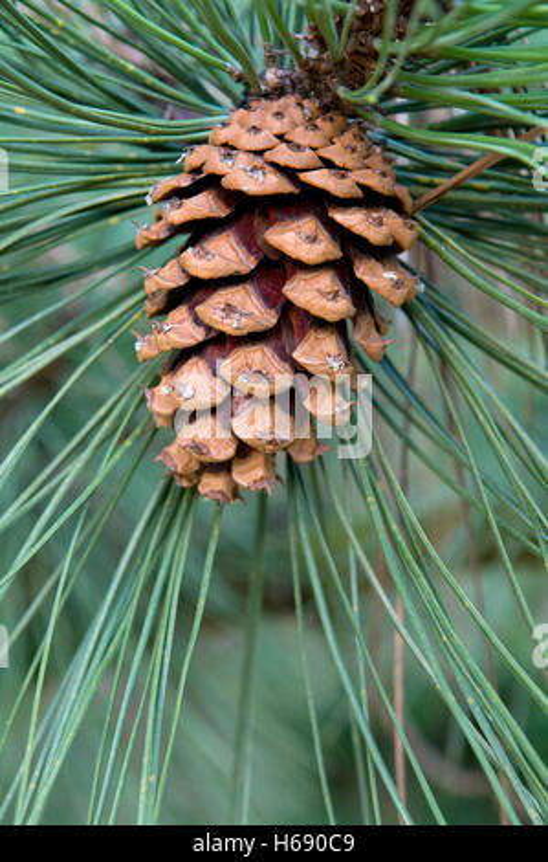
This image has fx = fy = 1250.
- What gripper opening do I need for the pine cone at [268, 287]?
- 62 millimetres.
- What's the physical length of the pine cone at [268, 287]?
- 97 millimetres.
- What's the camera's distance to the pine cone at [268, 287]?
- 304 millimetres.
